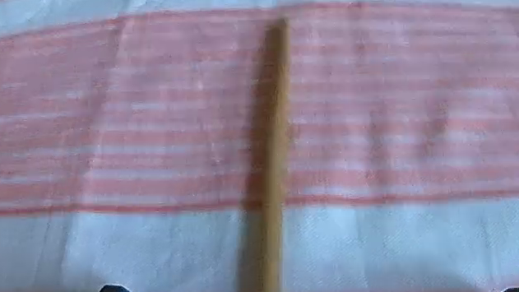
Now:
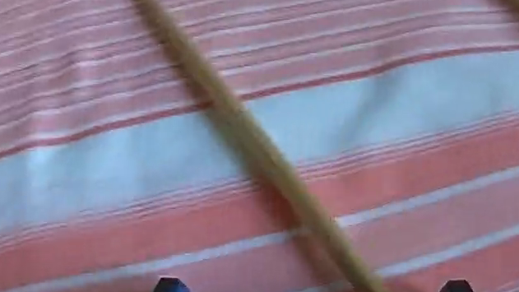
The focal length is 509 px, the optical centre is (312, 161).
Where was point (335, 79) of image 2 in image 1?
out of view
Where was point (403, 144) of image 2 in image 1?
out of view
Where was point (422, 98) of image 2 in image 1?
out of view
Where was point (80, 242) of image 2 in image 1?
out of view
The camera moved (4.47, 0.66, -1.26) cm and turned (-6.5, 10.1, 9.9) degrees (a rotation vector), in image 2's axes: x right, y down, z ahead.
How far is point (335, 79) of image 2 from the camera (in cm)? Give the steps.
Same point in image 1: out of view, so can't triangulate
Depth ≈ 15.9 cm
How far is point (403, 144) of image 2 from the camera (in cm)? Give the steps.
Same point in image 1: out of view, so can't triangulate
Depth ≈ 14.9 cm
